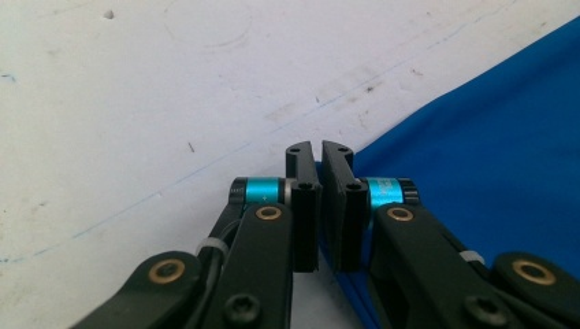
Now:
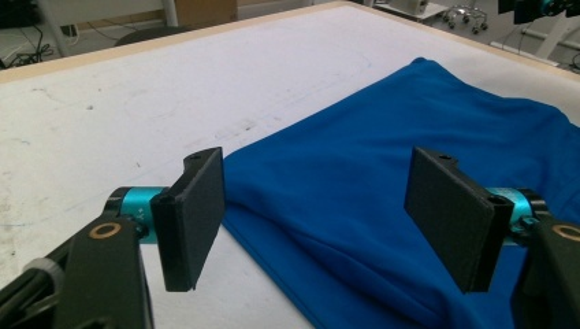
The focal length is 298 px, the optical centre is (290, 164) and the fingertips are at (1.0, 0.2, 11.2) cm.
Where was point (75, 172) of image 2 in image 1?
[89, 151]
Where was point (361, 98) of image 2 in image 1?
[566, 45]
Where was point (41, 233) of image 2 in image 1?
[36, 284]
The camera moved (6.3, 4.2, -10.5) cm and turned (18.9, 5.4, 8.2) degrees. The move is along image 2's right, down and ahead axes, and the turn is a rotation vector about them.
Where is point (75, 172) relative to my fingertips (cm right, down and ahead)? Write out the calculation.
Match in image 1: (89, 151)
Lens distortion: small
Corrected for the turn = (89, 151) rotated by (-18.9, -5.4, -8.2) degrees = (39, 290)
Shift in y = 290 - 172 = 118 px
Pixels from centre = 290 - 164 = 126 px
Depth = (focal length × move down - pixels from centre × move ahead) / shift = (298 × 4.2 - 126 × (-10.5)) / 118 = (1251.6 - (-1323)) / 118 = 2574.6 / 118 = 21.8 cm
Right of the camera ≈ -15.9 cm
Down from the camera ≈ 0.5 cm
From the fingertips = (right, down, depth) - fingertips = (-15.9, 0.5, 21.8) - (1.0, 0.2, 11.2) = (-16.9, 0.3, 10.6) cm
Between the fingers? no
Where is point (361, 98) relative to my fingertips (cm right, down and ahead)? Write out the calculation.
Match in image 1: (566, 45)
Lens distortion: small
Corrected for the turn = (566, 45) rotated by (-18.9, -5.4, -8.2) degrees = (488, 123)
Shift in x = 488 - 361 = 127 px
Pixels from centre = 488 - 290 = 198 px
Depth = (focal length × move right - pixels from centre × move ahead) / shift = (298 × 6.3 - 198 × (-10.5)) / 127 = (1877.4 - (-2079)) / 127 = 3956.4 / 127 = 31.2 cm
Right of the camera = (x - centre x) × depth / focal length = (361 - 290) × 31.2 / 298 = 7.4 cm
Down from the camera = (y - centre y) × depth / focal length = (98 - 164) × 31.2 / 298 = -6.9 cm
From the fingertips = (right, down, depth) - fingertips = (7.4, -6.9, 31.2) - (1.0, 0.2, 11.2) = (6.4, -7.1, 20.0) cm
Between the fingers? no
